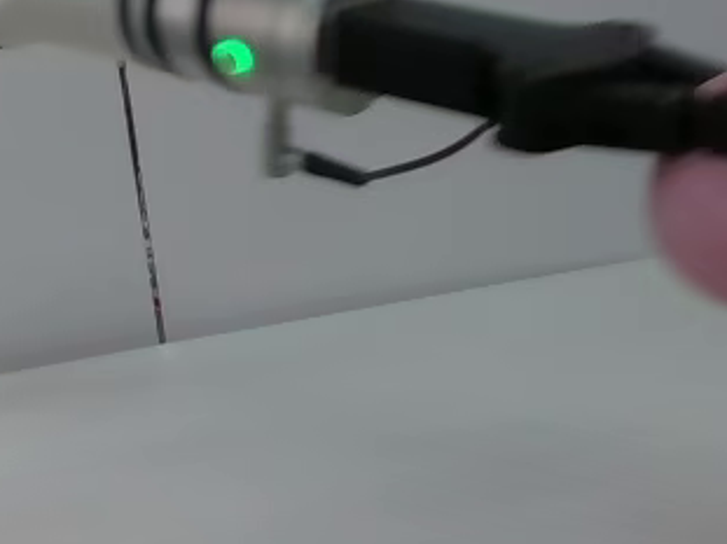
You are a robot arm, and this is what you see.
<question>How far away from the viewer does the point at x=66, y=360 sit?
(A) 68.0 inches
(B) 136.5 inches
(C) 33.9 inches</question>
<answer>C</answer>
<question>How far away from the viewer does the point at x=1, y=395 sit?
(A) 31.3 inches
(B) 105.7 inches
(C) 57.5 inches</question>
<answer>A</answer>
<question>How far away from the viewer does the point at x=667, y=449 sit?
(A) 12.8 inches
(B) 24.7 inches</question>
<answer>B</answer>
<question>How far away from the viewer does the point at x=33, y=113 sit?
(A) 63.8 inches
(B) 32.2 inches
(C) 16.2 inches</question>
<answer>B</answer>
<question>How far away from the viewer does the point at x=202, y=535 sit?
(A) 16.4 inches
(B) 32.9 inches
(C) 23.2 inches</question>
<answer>C</answer>
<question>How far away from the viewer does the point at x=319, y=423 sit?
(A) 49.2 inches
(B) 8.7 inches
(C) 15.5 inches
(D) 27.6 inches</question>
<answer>D</answer>
